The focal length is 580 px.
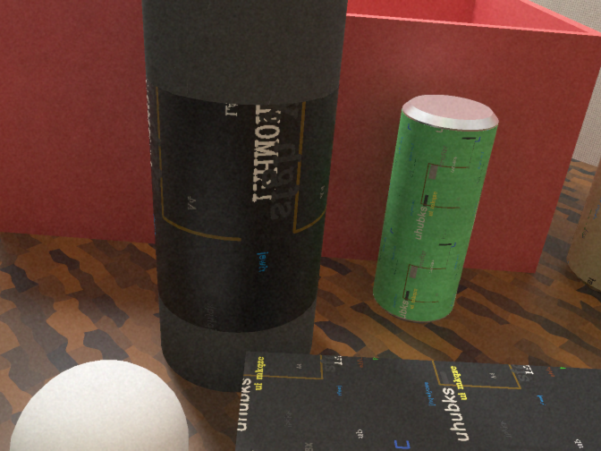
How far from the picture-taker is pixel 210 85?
0.746 ft

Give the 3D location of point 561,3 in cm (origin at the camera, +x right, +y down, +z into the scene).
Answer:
(115.3, -98.3, 256.6)

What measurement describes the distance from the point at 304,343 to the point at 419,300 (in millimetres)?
82

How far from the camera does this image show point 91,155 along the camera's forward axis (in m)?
0.396

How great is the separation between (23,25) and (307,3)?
0.223 metres

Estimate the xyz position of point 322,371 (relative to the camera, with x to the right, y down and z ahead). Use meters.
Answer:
(0.010, 0.070, 0.276)

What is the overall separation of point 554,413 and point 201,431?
16.4cm

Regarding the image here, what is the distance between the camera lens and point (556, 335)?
1.204 ft

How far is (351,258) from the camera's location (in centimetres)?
42.9

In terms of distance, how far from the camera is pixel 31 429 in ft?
0.671

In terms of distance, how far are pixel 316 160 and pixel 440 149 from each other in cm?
8.3

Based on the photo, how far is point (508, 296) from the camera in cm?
40.1

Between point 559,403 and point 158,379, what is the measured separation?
18.2 centimetres

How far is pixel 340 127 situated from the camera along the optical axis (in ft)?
1.250

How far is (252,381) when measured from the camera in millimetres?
267

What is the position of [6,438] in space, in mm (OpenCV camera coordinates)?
(-136, 99, 269)

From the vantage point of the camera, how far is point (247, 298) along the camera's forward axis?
0.276 m

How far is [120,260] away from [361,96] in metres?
0.200
